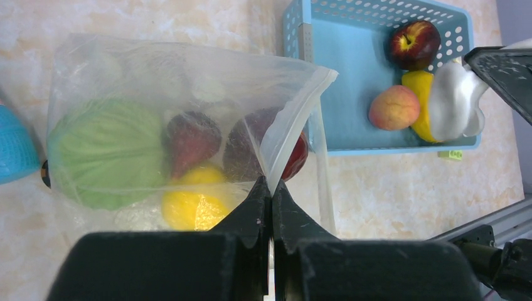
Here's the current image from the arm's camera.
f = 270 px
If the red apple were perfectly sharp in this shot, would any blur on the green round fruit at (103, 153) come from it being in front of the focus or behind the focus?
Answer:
in front of the focus
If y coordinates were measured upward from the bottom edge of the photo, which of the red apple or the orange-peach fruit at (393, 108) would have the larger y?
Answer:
the red apple
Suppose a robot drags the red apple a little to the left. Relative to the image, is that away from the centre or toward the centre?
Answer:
toward the centre
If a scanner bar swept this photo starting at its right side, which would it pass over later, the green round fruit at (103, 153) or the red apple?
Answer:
the green round fruit
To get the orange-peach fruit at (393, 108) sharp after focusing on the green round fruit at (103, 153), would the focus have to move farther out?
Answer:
yes
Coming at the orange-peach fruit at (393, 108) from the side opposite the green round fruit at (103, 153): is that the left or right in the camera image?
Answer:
right
